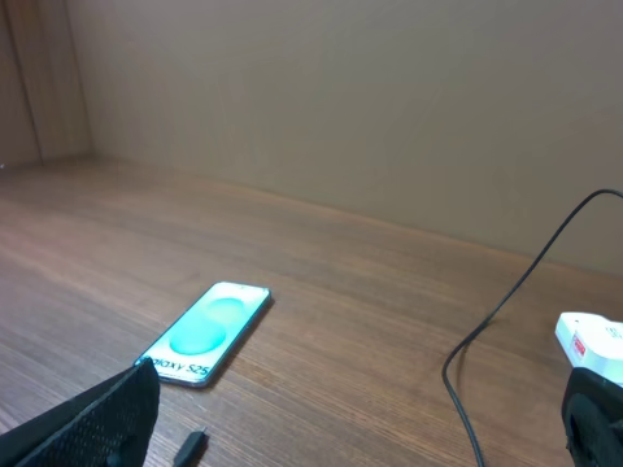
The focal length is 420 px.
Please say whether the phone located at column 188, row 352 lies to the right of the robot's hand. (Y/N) N
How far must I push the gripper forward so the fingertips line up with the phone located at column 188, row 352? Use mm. Roughly 217 mm
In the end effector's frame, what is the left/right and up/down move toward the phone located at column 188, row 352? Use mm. Left 153 mm, down 176 mm
